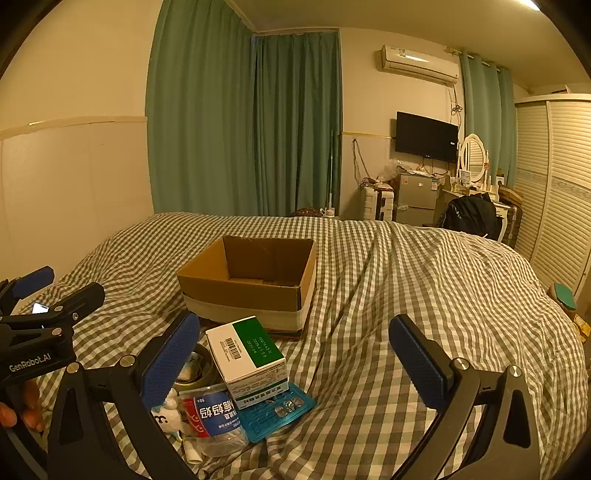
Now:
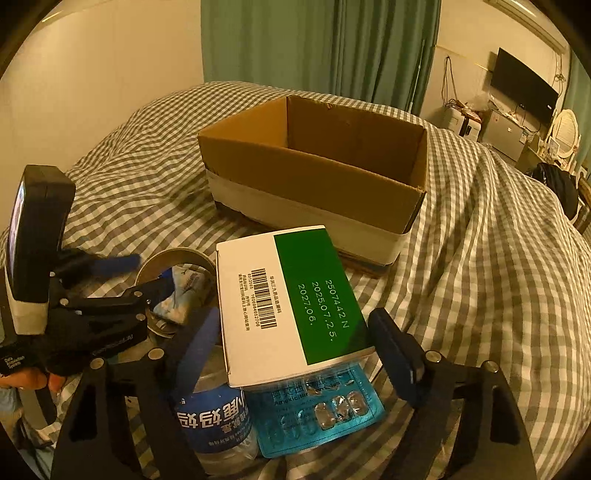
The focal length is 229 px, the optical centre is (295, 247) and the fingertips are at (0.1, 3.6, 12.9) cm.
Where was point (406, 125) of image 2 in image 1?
[300, 242]
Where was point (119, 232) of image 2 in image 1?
[132, 335]
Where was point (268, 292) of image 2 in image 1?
[234, 346]
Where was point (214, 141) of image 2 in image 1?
[186, 278]
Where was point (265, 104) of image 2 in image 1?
[210, 246]
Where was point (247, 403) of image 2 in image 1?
[235, 410]
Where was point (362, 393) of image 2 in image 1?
[300, 397]
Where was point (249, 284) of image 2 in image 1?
[225, 344]
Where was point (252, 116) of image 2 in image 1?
[204, 257]
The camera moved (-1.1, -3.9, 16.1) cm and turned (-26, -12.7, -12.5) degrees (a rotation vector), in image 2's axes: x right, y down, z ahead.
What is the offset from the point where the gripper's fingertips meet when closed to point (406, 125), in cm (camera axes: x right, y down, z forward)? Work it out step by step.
Match in image 1: (300, 242)
Lens distortion: too large to triangulate
Depth: about 23.8 cm
Right of the camera: about 14.2 cm
Down from the camera: about -15.8 cm
Offset = (right, down, depth) - fingertips = (14.2, -15.8, 23.8) - (0.1, 3.6, 12.9) = (14.1, -19.4, 10.9) cm
Would closing now pinch that exact spot? no
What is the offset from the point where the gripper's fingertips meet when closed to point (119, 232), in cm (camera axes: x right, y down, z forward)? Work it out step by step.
Match in image 1: (132, 335)
Lens distortion: too large to triangulate
Depth: about 19.8 cm
Right of the camera: about -19.6 cm
Down from the camera: about -1.7 cm
Offset = (right, down, depth) - fingertips = (-19.6, -1.7, 19.8) - (0.1, 3.6, 12.9) = (-19.7, -5.3, 6.9) cm
Would closing now pinch that exact spot? no
